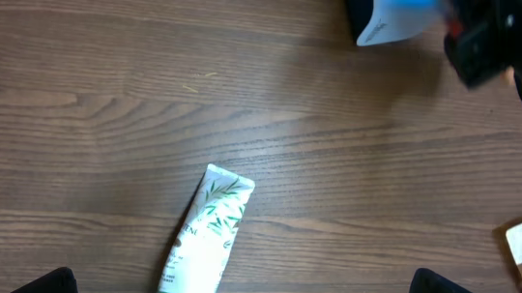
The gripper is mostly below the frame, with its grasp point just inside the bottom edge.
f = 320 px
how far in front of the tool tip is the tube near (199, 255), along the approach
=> 15.9 centimetres.
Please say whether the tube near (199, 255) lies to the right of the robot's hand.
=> No.
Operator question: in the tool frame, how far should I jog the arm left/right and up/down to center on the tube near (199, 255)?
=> Left 3.6 centimetres; down 12.4 centimetres.
